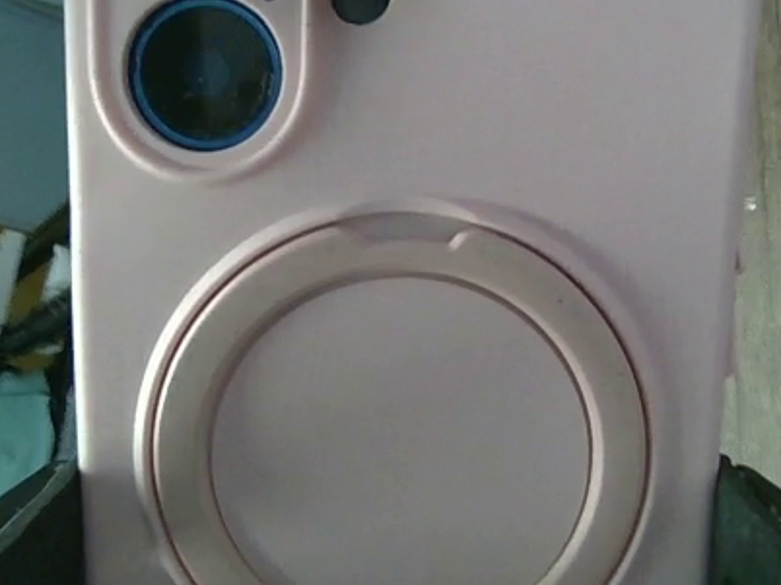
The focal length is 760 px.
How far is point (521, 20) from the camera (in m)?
0.08
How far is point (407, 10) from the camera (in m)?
0.08
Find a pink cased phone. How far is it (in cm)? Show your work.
Pixel: (405, 251)
Edge pixels: (74, 240), (735, 240)
Span in pixels = 735 - 74 = 661 px
Real span: about 7.4 cm
Distance = focal length * real span / span in pixels = 760 * 7.4 / 661 = 8.5 cm
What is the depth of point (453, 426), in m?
0.09
